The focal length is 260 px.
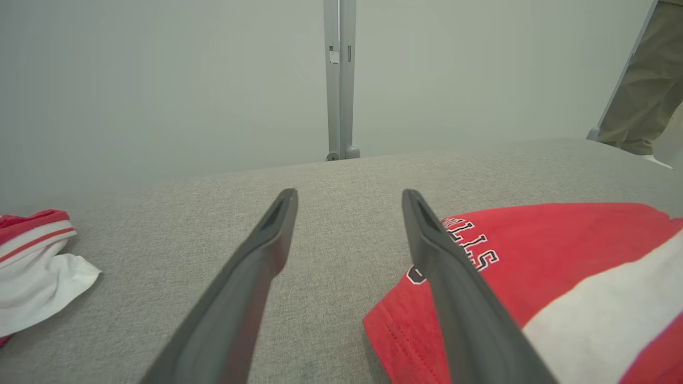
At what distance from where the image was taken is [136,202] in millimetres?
305

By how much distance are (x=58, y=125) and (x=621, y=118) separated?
1.718 metres

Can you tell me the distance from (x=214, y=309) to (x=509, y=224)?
19.5cm

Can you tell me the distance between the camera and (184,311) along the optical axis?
18.4 centimetres

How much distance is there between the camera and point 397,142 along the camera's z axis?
77.1 cm

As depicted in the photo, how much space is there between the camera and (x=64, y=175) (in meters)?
0.574

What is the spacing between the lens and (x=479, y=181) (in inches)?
13.23

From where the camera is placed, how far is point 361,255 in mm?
226

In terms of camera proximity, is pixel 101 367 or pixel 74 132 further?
pixel 74 132

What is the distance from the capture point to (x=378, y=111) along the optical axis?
2.323 feet

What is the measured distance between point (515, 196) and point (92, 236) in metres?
0.459

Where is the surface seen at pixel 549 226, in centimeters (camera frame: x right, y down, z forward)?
(14.7, 3.0, 18.0)

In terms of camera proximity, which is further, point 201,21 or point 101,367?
point 201,21

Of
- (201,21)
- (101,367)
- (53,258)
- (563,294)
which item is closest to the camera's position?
(563,294)

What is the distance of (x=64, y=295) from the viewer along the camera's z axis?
0.179 m

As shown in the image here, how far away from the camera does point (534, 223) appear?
0.184m

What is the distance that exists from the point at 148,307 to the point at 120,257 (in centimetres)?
7.3

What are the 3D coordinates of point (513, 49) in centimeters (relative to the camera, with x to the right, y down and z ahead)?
(47.6, -37.0, 70.3)

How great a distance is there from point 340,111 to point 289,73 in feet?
0.525

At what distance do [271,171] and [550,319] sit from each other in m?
0.337

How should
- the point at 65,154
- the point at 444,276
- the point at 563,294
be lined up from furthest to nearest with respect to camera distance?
the point at 65,154 > the point at 563,294 > the point at 444,276

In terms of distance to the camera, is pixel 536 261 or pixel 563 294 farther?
pixel 536 261

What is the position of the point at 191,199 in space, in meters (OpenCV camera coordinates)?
(-0.177, 0.019, 0.307)
